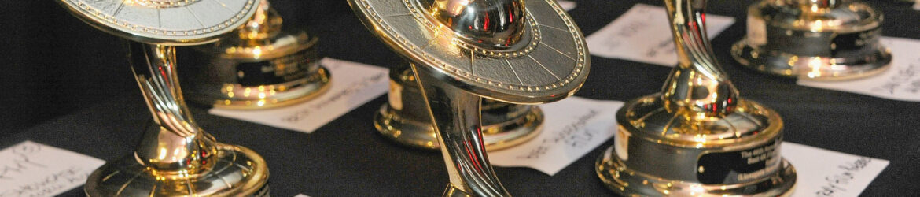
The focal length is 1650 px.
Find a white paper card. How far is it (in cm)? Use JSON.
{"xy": [325, 104], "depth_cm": 132.0}
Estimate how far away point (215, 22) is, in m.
1.015
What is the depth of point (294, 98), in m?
1.319
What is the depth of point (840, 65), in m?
1.369
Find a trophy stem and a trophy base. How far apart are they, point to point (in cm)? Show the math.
Trophy stem: at (167, 114), depth ≈ 106.4 cm
Trophy base: at (431, 139), depth ≈ 119.9 cm
Offset across the image ≈ 16.8 cm
Depth offset = 119.9 - 106.4 = 13.5 cm
Straight-line distance = √(offset across the image² + depth offset²) = √(16.8² + 13.5²) = 21.6 cm
